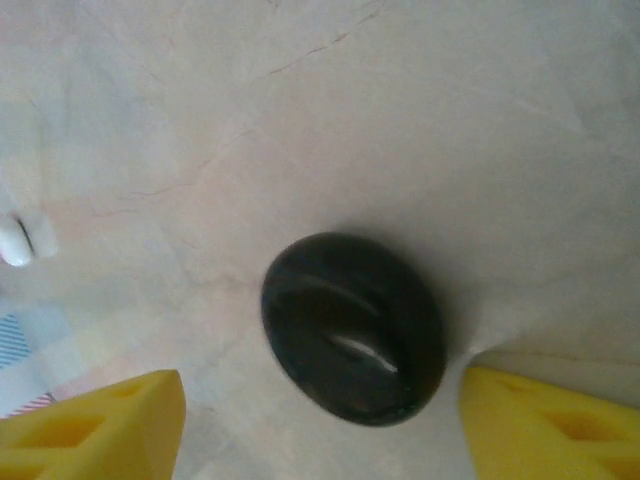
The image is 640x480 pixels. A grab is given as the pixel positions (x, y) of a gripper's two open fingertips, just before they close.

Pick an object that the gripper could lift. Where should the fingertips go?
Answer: [[277, 212], [461, 432]]

